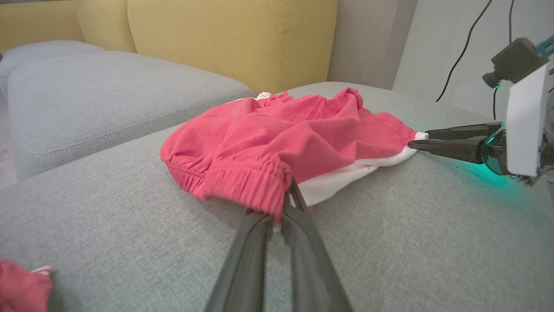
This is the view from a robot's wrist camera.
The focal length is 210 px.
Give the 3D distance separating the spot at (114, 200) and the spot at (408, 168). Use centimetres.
roughly 29.1 centimetres
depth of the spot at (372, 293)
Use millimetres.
roughly 128 millimetres
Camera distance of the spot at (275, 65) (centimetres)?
roughly 62.3 centimetres
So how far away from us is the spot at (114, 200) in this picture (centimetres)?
roughly 17.9 centimetres
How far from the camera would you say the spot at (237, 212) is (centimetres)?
roughly 17.0 centimetres
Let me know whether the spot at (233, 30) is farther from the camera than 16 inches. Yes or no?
yes
